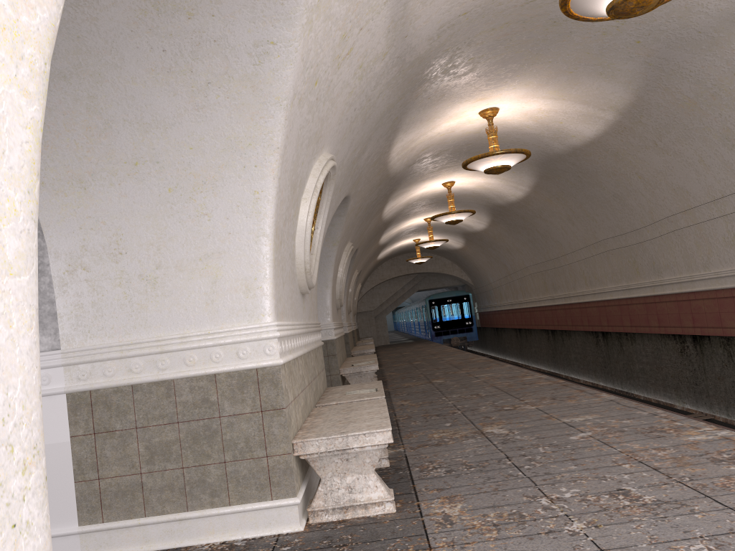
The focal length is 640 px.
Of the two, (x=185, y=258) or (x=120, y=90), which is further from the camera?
(x=185, y=258)

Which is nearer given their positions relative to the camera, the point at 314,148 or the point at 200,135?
the point at 200,135

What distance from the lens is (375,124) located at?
692 cm

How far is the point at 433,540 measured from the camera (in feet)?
10.7

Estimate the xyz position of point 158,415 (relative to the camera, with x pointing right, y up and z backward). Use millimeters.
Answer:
(-1244, -834, -3784)

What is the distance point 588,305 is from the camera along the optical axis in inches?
575

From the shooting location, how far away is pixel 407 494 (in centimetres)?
418

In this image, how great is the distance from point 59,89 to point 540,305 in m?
16.6

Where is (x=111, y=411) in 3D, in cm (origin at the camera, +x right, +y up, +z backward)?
(-152, -81, -379)

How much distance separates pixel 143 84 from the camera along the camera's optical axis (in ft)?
11.1

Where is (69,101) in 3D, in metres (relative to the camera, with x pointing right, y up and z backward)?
(-1.60, 0.93, -3.42)

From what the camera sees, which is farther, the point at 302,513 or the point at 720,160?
the point at 720,160

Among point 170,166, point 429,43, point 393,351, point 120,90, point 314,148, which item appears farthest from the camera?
point 393,351

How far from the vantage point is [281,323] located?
3991 millimetres

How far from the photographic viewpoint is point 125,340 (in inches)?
151

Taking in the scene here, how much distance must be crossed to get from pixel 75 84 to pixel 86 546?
2.62 metres

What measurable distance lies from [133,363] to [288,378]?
935 mm

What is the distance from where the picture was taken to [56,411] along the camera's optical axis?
3788 mm

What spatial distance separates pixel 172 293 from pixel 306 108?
4.71 feet

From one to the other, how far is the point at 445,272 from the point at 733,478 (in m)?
24.9

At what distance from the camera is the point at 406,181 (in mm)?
12273

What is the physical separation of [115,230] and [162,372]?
2.94 feet

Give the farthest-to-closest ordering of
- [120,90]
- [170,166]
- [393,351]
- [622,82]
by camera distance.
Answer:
[393,351] → [622,82] → [170,166] → [120,90]
